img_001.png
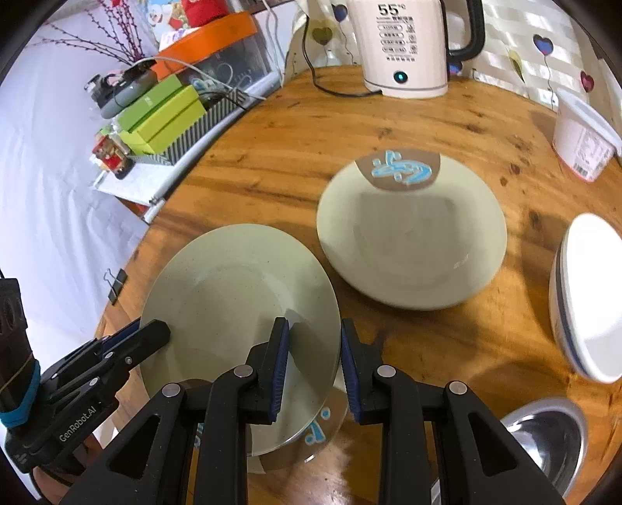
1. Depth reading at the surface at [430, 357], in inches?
about 5.2 inches
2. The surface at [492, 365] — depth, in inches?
about 4.5 inches
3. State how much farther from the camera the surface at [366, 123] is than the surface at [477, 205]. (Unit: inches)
about 4.2 inches
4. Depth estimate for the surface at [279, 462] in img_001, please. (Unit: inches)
about 4.5 inches
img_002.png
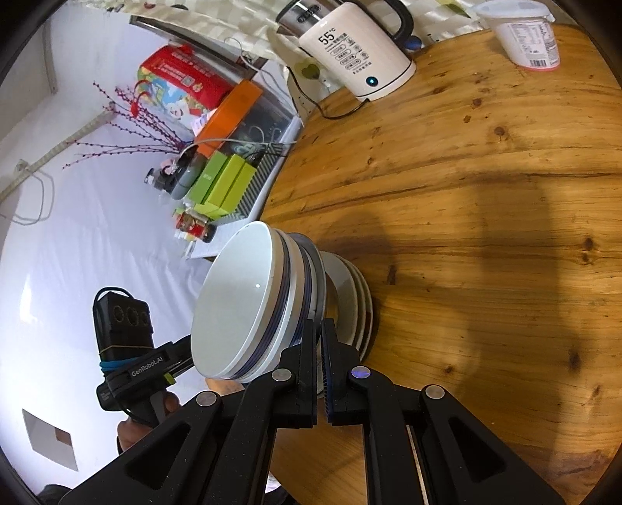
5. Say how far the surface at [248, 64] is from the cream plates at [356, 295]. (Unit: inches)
about 28.1 inches
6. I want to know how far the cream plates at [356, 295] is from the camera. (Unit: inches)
about 7.1 inches
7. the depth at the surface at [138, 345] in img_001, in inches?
about 4.6 inches
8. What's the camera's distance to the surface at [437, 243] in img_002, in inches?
about 7.0 inches
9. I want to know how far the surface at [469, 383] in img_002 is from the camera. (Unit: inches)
about 4.6 inches
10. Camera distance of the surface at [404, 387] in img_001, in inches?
about 2.7 inches
